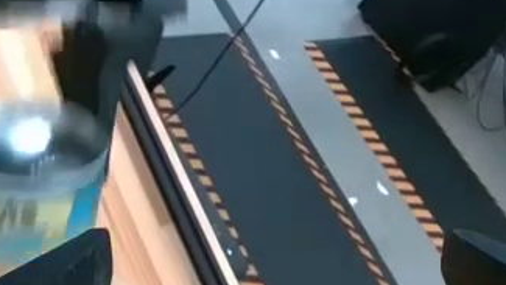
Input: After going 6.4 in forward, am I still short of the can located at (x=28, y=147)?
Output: no
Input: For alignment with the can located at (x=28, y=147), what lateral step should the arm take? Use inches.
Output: left: 3.9 in
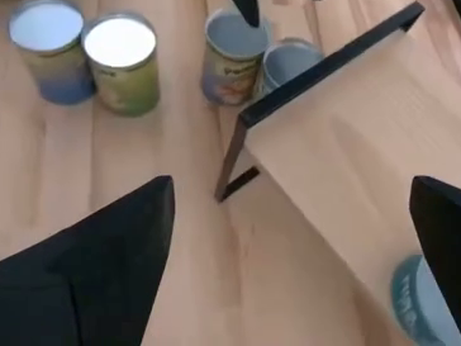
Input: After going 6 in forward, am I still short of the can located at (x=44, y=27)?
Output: yes
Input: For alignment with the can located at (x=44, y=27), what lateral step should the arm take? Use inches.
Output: left: 8.2 in
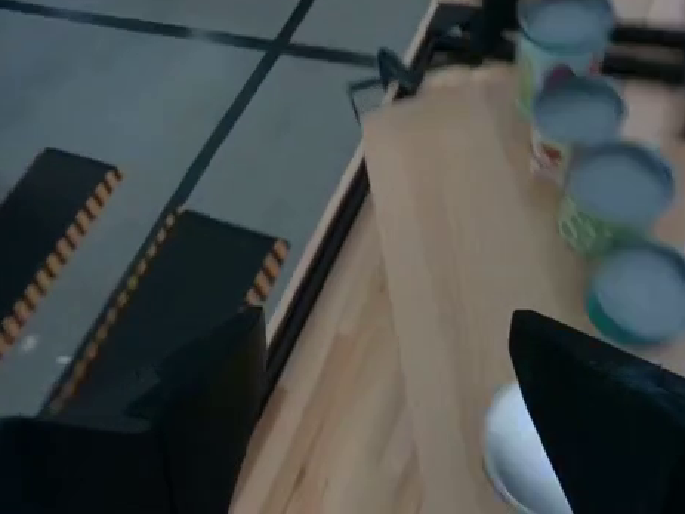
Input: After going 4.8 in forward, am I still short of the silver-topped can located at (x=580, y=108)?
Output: yes
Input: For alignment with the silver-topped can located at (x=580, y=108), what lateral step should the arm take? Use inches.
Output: right: 5.8 in
